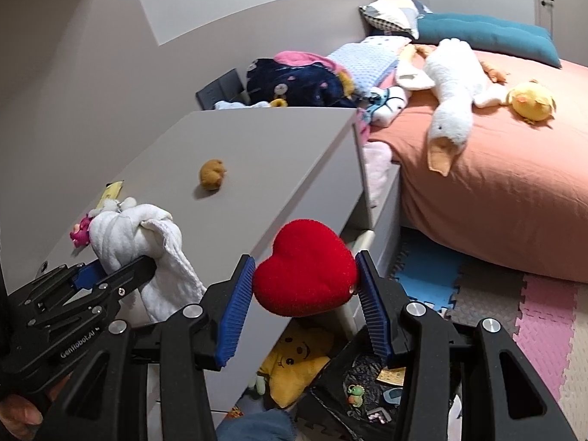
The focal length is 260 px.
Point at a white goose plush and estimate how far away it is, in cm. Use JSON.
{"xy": [454, 98], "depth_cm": 73.7}
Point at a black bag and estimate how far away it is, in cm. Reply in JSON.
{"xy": [363, 390], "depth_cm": 65.7}
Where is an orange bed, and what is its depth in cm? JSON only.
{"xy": [518, 184], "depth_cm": 59.1}
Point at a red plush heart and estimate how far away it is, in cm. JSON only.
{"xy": [305, 268], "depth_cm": 10.8}
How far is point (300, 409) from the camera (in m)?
0.66
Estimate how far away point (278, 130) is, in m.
0.44
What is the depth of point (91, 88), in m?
0.42
